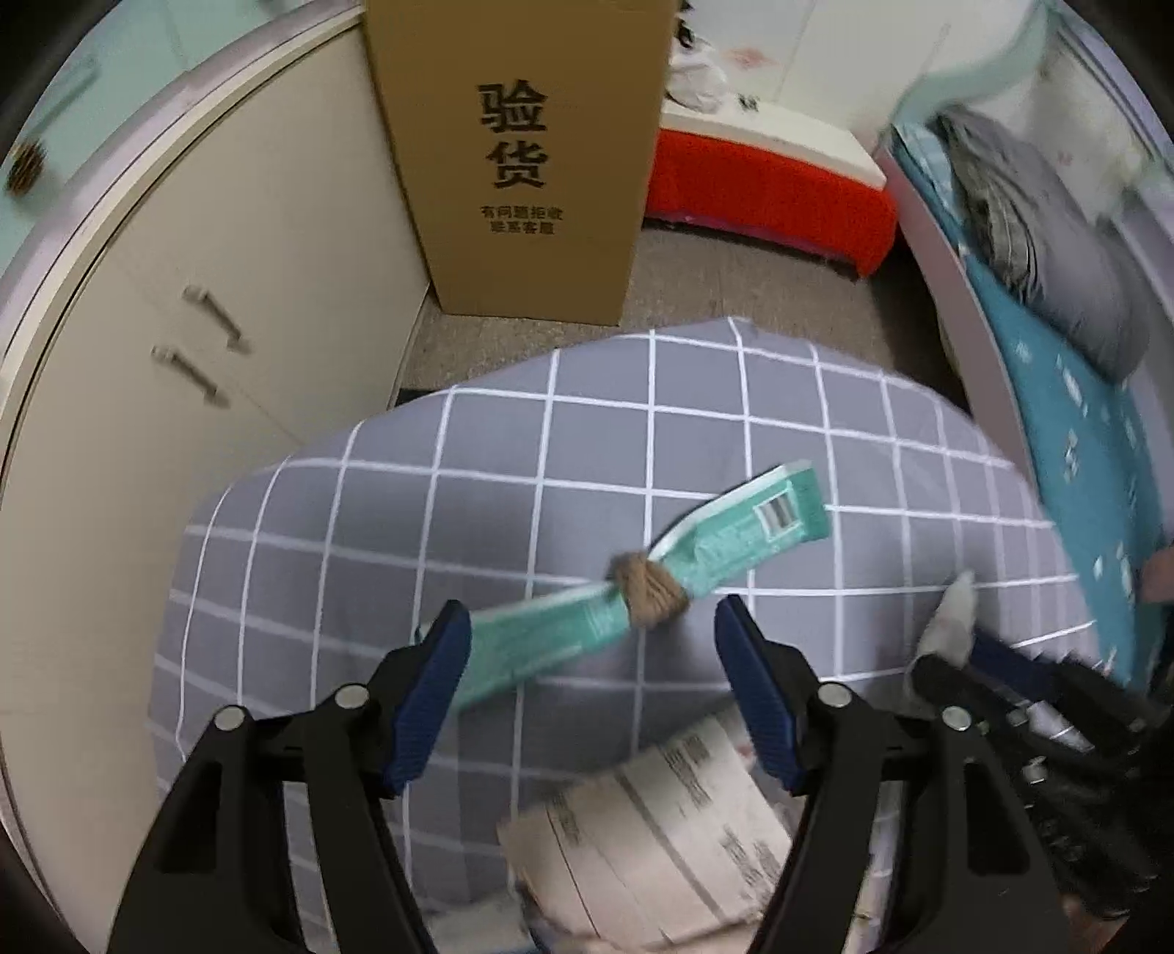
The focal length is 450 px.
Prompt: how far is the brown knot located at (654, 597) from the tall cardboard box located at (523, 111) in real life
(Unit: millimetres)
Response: Just about 715 millimetres.

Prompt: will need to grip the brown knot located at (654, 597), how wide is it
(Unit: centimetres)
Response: Somewhere near 1.6 centimetres.

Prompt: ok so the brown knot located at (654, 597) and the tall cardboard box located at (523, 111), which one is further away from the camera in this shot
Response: My answer is the tall cardboard box.

